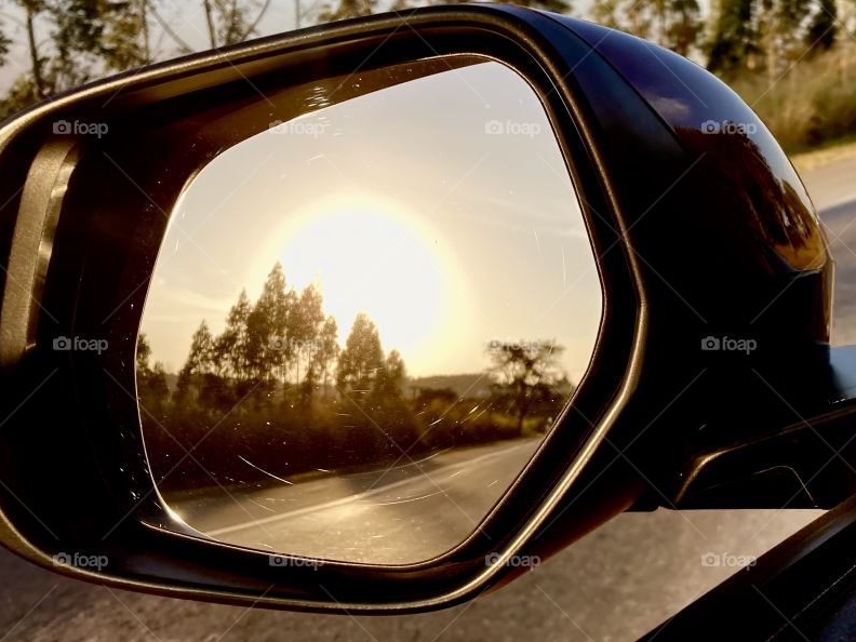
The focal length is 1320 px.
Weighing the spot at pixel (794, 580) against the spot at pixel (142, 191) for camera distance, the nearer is the spot at pixel (794, 580).
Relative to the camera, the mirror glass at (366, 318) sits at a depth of 417 millimeters.
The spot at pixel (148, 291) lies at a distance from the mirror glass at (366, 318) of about 136 millimeters.
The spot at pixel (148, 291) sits 515 millimeters from the camera.
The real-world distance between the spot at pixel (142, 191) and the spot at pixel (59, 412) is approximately 94 millimeters.
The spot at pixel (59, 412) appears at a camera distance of 526 millimeters.
